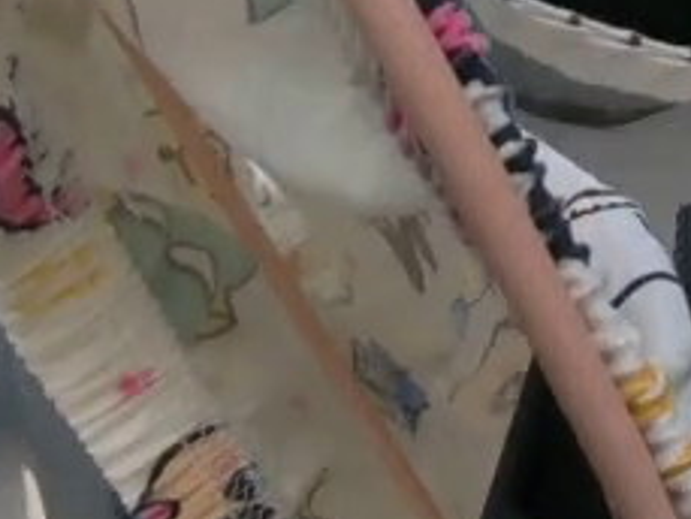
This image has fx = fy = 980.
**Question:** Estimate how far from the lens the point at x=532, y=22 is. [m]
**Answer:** Estimated at 0.610 m.

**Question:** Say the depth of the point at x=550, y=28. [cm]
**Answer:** Maybe 61.0 cm.

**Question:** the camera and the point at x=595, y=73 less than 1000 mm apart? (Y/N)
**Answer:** Y.

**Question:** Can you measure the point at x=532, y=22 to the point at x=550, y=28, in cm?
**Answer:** approx 1.2 cm

